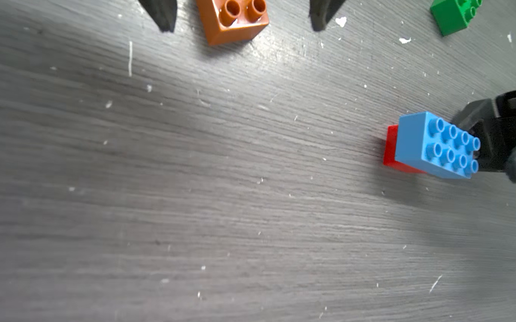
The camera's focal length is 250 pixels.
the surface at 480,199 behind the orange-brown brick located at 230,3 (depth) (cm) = 17
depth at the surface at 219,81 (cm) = 15
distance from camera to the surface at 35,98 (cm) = 10
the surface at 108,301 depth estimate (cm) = 12
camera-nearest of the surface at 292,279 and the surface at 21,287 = surface at 21,287
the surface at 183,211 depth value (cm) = 14
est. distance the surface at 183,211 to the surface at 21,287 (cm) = 8
